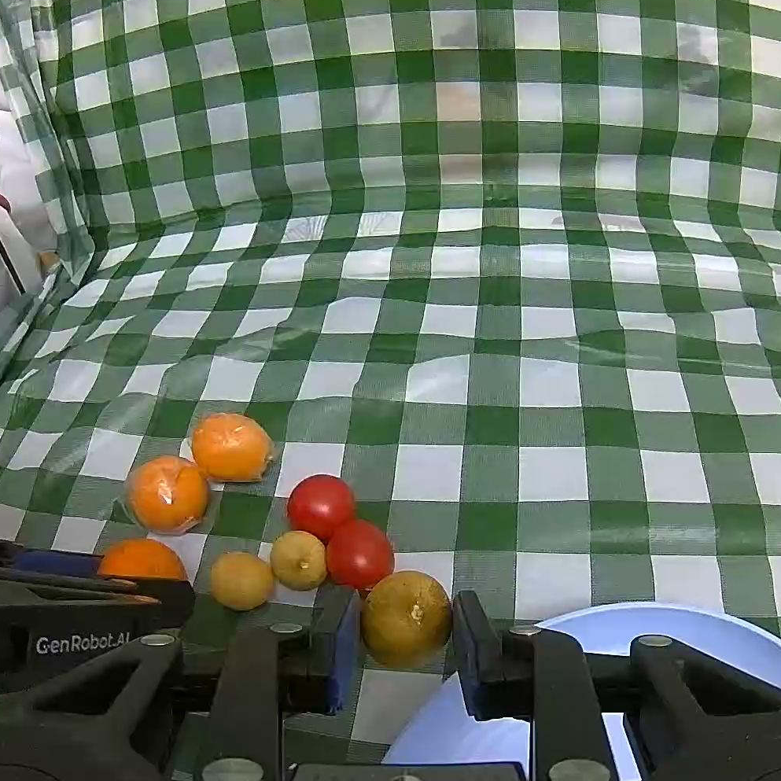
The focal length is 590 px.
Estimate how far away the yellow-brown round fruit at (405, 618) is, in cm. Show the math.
Actual size ≈ 2.4 cm
Edge pixels: (405, 571), (405, 668)
Apparent size = 668 − 571 = 97 px
Depth = focal length × actual size ÷ apparent size = 590 × 2.4 ÷ 97 = 14.6 cm
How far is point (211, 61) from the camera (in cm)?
36.3
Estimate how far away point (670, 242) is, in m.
0.372
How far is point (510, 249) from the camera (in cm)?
38.0
